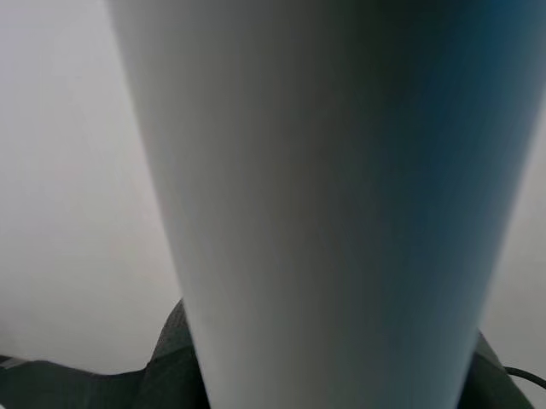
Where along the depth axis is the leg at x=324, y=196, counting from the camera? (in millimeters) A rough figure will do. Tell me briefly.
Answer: 45 mm, roughly.
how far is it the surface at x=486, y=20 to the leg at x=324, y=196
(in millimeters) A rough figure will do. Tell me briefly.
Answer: I'd say 28 mm.
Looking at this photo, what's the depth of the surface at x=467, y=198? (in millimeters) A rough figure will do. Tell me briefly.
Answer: It's about 48 mm away.
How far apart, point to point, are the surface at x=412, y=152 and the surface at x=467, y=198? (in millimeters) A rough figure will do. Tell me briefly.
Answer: They're about 12 mm apart.
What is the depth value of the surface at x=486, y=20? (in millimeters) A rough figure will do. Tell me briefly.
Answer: The surface at x=486, y=20 sits about 41 mm away.
